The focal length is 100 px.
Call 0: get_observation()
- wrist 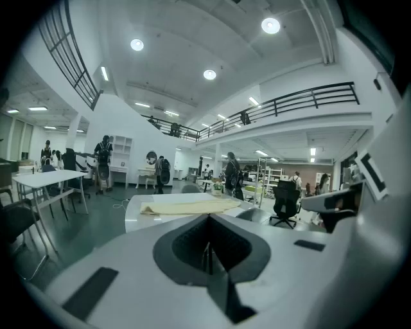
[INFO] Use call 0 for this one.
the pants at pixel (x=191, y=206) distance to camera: 2.6 feet
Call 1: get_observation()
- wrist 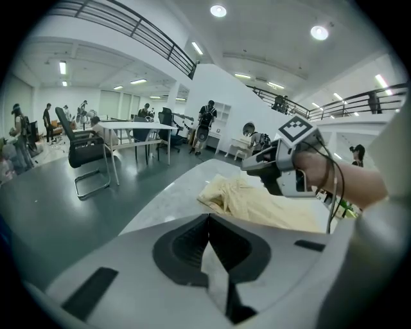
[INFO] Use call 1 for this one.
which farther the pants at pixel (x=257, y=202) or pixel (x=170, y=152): pixel (x=170, y=152)
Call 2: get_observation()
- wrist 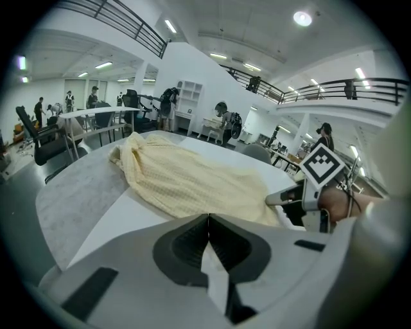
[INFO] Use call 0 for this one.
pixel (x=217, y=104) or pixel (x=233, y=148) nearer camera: pixel (x=217, y=104)
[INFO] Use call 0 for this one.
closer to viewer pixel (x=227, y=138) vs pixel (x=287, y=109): pixel (x=287, y=109)
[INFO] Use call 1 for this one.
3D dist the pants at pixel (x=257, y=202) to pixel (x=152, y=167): 5.8 feet
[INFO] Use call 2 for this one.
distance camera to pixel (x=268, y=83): 11.4 feet
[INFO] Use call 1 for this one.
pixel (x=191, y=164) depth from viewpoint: 7.2 feet
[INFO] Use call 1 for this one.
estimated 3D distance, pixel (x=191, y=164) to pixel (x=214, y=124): 7.4 feet
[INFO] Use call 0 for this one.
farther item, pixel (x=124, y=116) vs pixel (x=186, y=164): pixel (x=186, y=164)
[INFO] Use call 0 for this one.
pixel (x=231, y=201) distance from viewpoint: 3.3 feet
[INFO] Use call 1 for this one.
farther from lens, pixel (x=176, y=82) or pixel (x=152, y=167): pixel (x=176, y=82)
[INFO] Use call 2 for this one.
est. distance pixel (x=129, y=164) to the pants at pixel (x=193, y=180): 0.5 feet
